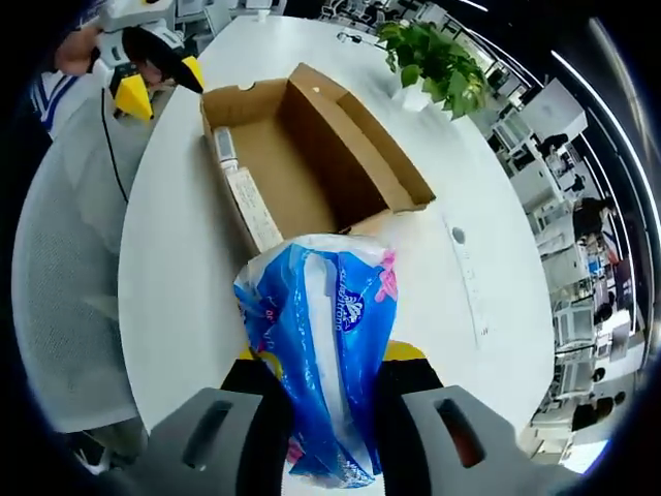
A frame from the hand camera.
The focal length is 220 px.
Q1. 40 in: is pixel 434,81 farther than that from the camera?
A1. Nope

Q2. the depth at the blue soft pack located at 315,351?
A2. 2.7 in

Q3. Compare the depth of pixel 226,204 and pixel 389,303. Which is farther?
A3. Pixel 226,204

